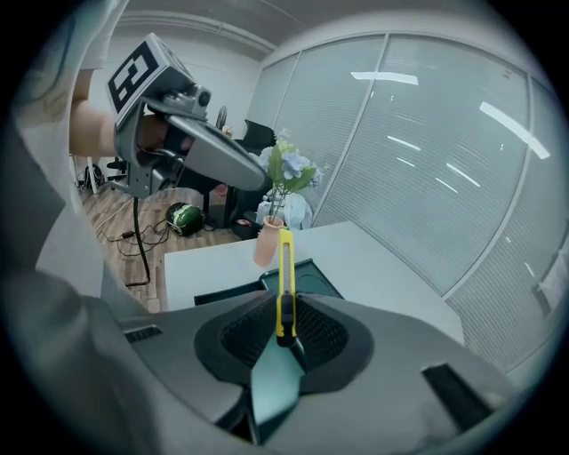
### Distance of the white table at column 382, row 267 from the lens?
54 centimeters from the camera.

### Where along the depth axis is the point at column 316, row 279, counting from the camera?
It's roughly 28 centimeters from the lens.

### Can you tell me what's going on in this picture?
A gripper's fisheye camera looks over a white table with a vase of flowers and a dark green tray, with a yellow utility knife at the gripper and another gripper device held up on the left, in a room with glass partitions.

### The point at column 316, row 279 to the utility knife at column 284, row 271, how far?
About 20 centimeters apart.

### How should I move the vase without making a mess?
Grip it gently around its body and keep it upright so that it doesn't tip and the flowers stay in.

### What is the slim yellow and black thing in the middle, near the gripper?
A utility knife

